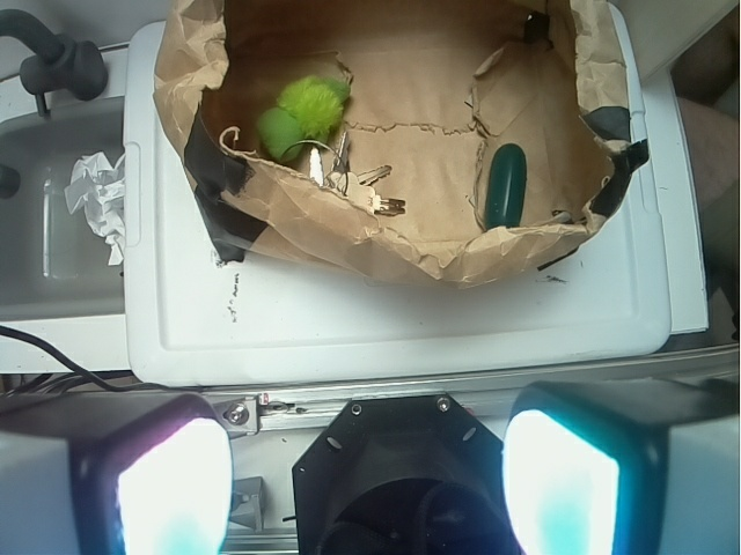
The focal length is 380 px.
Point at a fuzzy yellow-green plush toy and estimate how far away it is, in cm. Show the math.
Position in the image: (307, 112)
Endpoints: (280, 95), (328, 137)
Apparent size = sqrt((328 - 280)**2 + (137 - 95)**2) = 64 px
Physical size ~ 4.3 cm
Depth = focal length * physical size / apparent size = 380 * 4.3 / 64 = 25.5 cm
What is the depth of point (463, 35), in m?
0.289
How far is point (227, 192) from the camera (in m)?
0.177
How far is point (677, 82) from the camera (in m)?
0.288
